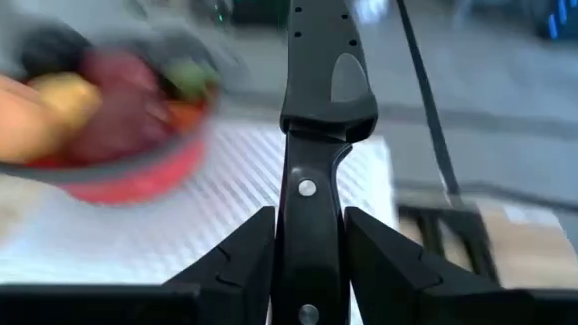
Could you tell me how far apart the black-handled knife @ [311, 94] and the fruit @ [80, 98] really are in centimetres? Reply in plain English.
Looks like 20.8 centimetres.
Of the two, the black-handled knife @ [311, 94] and the fruit @ [80, 98], which one is farther back? Reply in plain English.
The fruit.
What's the distance from my viewpoint to the surface at [433, 220] in centimetres? Reply in plain English.
Roughly 34.7 centimetres from the viewpoint.
